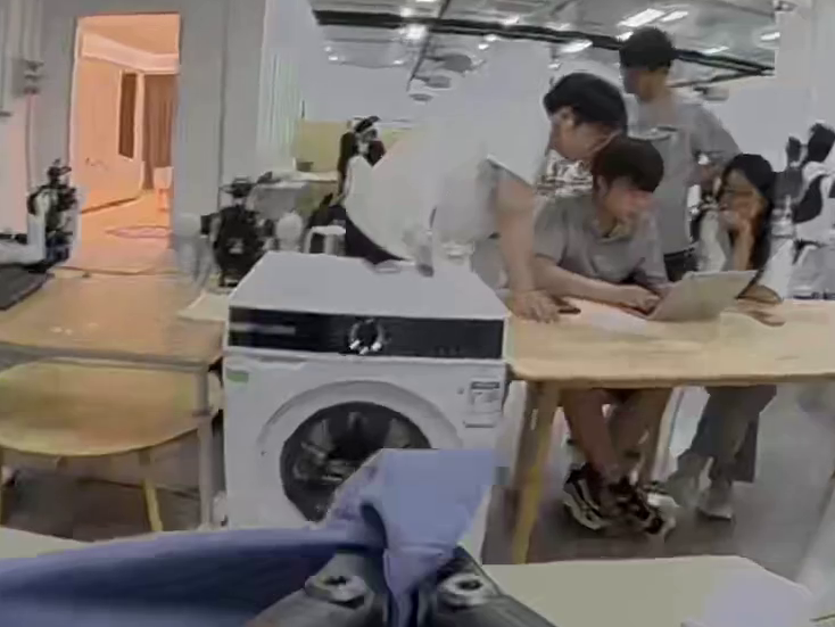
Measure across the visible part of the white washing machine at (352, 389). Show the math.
Physical span ≈ 57.9 cm
Edges: (225, 388), (502, 392)
Span in the image = √((502 − 225)² + (392 − 388)²) = 277 px
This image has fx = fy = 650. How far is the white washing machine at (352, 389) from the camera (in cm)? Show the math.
Distance from the camera = focal length × physical span ÷ span in the image = 650 × 57.9 ÷ 277 = 135.9 cm
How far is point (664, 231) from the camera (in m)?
2.282
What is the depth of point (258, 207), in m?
2.900
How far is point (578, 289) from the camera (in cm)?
193.0
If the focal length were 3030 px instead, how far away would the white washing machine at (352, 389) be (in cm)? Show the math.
Distance from the camera = focal length × physical span ÷ span in the image = 3030 × 57.9 ÷ 277 = 633.3 cm
